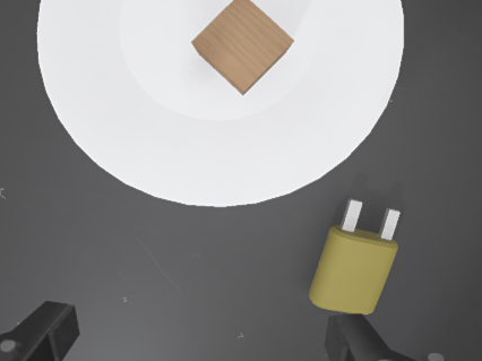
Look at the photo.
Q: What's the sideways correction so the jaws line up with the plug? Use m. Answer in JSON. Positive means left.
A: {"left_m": -0.070}
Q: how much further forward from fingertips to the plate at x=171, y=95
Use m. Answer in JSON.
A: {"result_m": 0.077}
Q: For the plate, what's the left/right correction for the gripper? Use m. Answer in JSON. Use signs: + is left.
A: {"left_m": 0.020}
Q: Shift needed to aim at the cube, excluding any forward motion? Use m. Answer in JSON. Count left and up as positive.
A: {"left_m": -0.014, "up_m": 0.095}
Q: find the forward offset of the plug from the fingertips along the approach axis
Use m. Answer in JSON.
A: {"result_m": 0.060}
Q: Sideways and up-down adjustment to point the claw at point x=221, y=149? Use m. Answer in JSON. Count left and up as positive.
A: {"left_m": -0.005, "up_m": 0.049}
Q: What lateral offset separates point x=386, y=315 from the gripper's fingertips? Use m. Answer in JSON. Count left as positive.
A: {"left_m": -0.103}
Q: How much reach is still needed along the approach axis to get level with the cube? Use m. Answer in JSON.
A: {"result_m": 0.048}
